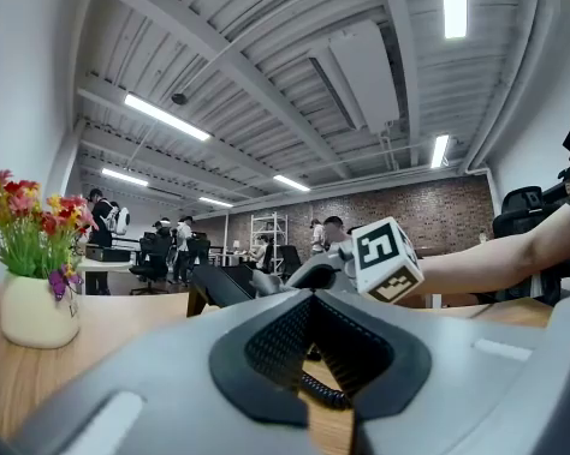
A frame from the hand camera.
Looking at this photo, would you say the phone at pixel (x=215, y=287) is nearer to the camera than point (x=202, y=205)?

yes

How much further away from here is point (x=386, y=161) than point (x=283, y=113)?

1.24 m

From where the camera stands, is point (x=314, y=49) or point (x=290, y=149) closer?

point (x=314, y=49)

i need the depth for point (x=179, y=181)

5.27 m

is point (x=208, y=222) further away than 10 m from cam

no

